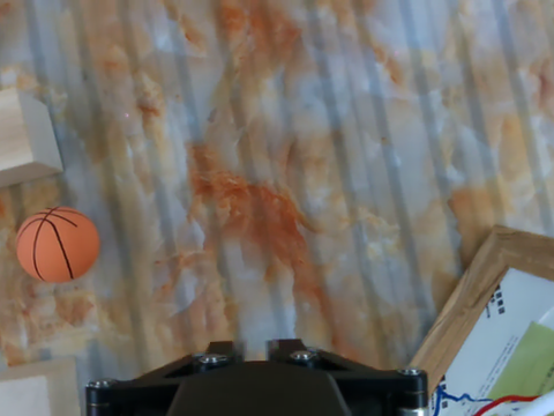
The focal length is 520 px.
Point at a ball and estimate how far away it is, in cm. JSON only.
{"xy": [57, 242], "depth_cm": 39.1}
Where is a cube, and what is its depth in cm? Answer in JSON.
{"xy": [4, 149], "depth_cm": 39.2}
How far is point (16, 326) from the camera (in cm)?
44.8
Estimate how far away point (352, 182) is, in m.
0.452
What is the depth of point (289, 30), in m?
0.458
